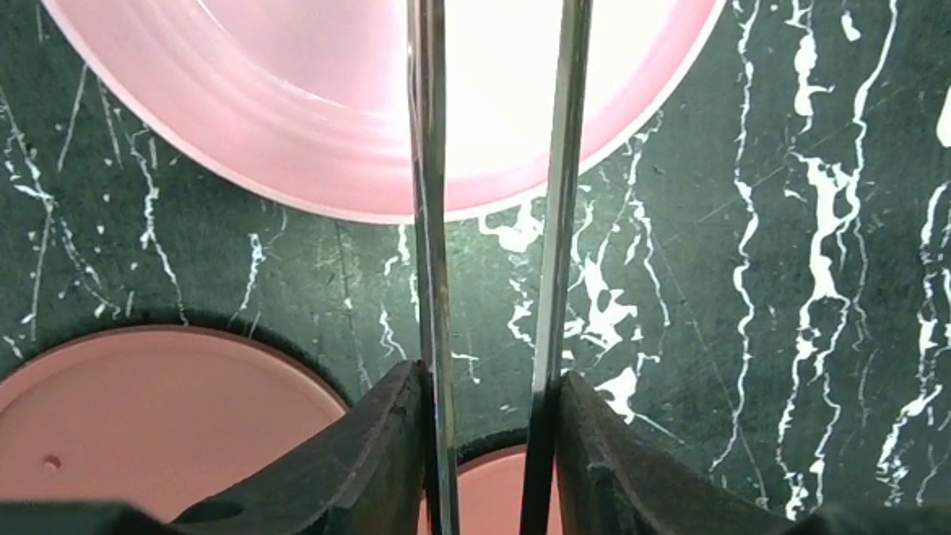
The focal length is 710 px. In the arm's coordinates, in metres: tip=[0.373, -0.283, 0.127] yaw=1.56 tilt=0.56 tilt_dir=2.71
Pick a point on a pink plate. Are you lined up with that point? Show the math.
Pink plate: pixel (221, 4)
Going straight down, the gripper lands at: (415, 243)
Gap right in the image ≈ -0.054 m
Gap up in the image ≈ 0.076 m
Image right, in the arm's axes = (cos(yaw), sin(yaw)) = (cos(1.56), sin(1.56)) = (0.011, 1.000)
Image up, in the arm's axes = (-sin(yaw), cos(yaw)) = (-1.000, 0.011)
Move = gap right × image right + gap up × image up = -0.054 × (0.011, 1.000) + 0.076 × (-1.000, 0.011) = (-0.077, -0.053) m
New position = tip + move = (0.373, -0.283) + (-0.077, -0.053) = (0.296, -0.336) m
Length of the move = √((-0.077)² + (-0.053)²) = 0.093 m
Lined up (within 0.02 m)? 0.093 ≥ 0.02, so no
